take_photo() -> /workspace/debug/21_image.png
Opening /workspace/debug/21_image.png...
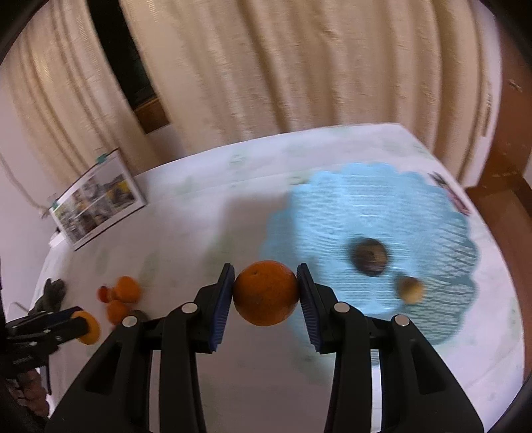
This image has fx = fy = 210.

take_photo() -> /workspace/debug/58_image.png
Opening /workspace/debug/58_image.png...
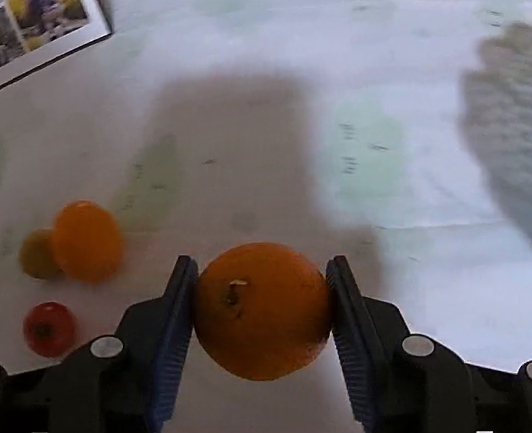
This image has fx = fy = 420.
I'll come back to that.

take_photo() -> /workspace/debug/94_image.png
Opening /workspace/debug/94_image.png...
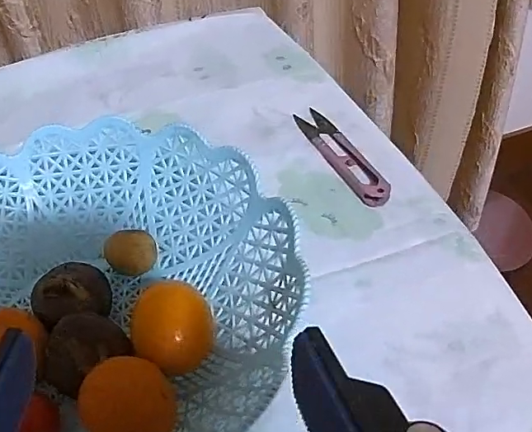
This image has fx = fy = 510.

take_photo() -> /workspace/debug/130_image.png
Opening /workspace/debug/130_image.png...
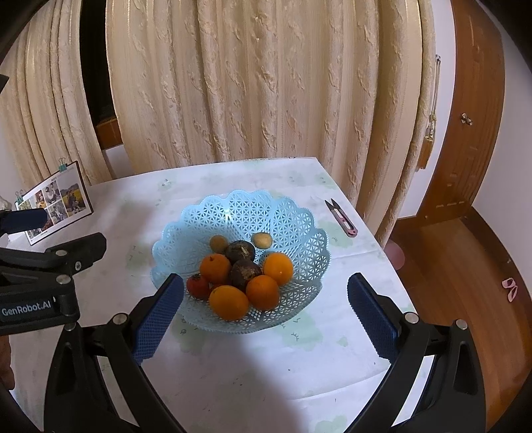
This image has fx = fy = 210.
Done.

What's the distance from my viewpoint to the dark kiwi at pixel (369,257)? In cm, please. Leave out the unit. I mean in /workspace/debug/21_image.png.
17.5
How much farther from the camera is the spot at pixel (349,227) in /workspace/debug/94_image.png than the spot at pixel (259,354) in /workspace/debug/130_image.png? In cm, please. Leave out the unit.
10.1
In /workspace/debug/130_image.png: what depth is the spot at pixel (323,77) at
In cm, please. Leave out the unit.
54.6
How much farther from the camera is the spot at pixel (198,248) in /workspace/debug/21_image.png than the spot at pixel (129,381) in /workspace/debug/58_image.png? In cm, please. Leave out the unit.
20.1
